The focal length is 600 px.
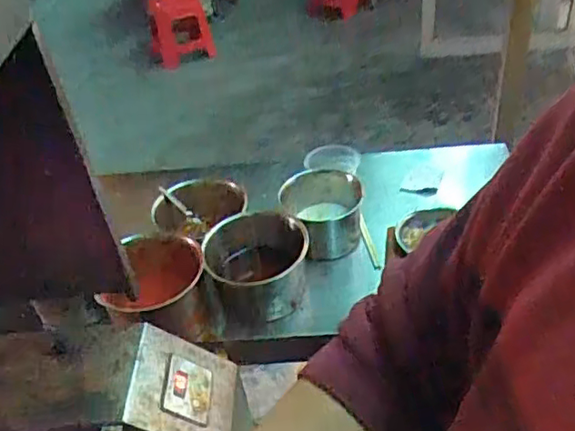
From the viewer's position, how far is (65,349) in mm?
656

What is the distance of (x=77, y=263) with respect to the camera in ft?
2.185

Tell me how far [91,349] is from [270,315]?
0.901ft

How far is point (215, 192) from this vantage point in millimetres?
1137

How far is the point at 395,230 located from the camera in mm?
943

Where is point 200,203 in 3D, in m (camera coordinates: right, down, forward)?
(-0.166, -0.024, 1.164)

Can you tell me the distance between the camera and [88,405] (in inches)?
24.23

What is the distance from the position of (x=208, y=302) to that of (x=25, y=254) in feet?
0.820

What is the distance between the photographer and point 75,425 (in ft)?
1.976

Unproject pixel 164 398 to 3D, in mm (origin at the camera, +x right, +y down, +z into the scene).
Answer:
(-129, 193, 638)

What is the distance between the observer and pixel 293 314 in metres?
0.869

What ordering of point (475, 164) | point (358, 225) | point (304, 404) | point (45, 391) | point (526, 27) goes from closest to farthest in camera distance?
point (304, 404) → point (45, 391) → point (358, 225) → point (475, 164) → point (526, 27)

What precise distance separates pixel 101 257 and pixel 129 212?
1.989ft

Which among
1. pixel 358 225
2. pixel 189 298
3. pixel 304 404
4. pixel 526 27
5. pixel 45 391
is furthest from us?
pixel 526 27

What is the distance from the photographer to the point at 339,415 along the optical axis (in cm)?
41.7

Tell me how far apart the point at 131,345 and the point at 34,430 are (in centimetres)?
12.3

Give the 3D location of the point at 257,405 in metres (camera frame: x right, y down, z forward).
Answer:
(-0.066, 0.428, 1.356)

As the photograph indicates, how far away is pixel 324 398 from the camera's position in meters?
0.426

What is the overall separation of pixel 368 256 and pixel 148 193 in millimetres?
509

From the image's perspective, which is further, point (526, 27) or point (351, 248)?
point (526, 27)

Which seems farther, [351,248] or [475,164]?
[475,164]

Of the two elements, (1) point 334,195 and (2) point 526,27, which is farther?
(2) point 526,27

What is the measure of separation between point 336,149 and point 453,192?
22.5 cm
